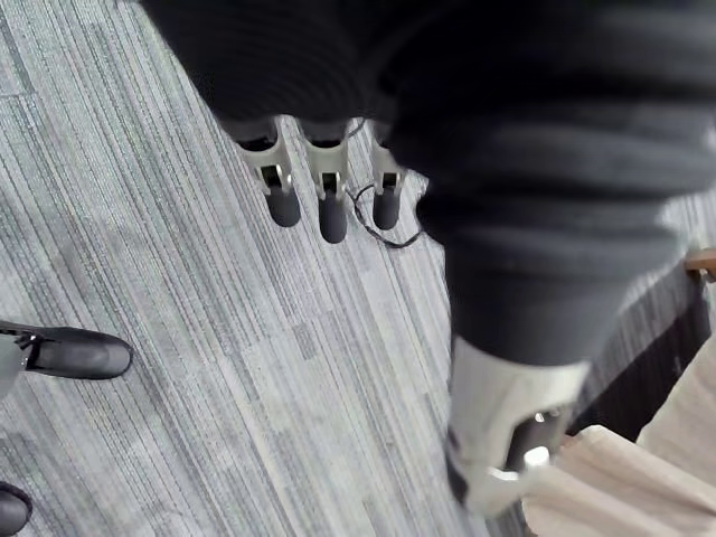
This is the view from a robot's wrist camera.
real distance pixel (131, 505) to pixel (246, 104) - 682 millimeters
viewer distance to pixel (93, 83) - 492 millimeters
sensor-to-pixel (104, 92) distance - 498 millimeters
depth reading for pixel (131, 505) - 525 millimeters
pixel (246, 104) depth - 84 millimeters
pixel (181, 321) camera depth - 550 millimeters
distance from camera to pixel (59, 81) - 475 millimeters
